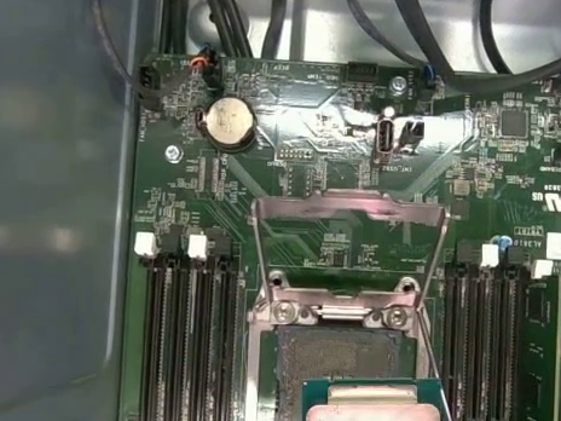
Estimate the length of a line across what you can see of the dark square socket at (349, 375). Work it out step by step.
True size: about 5.6 cm
Endpoints: (277, 375), (410, 375)
Apparent size = 410 - 277 = 133 px
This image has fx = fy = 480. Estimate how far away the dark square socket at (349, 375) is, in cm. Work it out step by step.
Distance from the camera = focal length * true size / apparent size = 480 * 5.6 / 133 = 20.2 cm
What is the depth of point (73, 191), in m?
0.163
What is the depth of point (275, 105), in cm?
20.9
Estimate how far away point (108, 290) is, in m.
0.193
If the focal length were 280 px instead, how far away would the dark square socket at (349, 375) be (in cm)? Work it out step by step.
Distance from the camera = focal length * true size / apparent size = 280 * 5.6 / 133 = 11.8 cm
